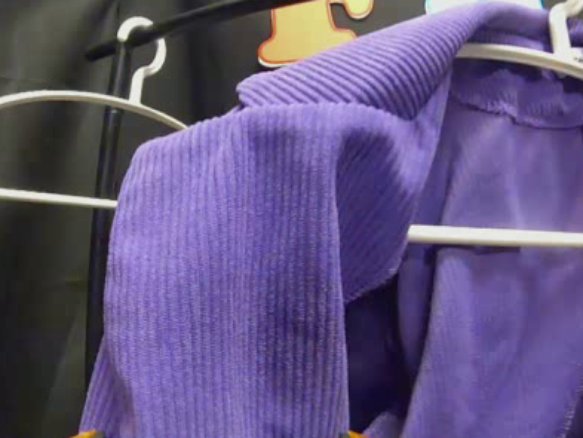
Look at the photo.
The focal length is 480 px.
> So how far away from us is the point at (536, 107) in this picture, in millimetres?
211
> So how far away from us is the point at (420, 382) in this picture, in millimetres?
203
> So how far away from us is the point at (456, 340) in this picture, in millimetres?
206
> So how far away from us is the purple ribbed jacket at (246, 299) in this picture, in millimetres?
146
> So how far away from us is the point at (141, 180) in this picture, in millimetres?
155
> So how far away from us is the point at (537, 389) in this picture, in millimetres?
237
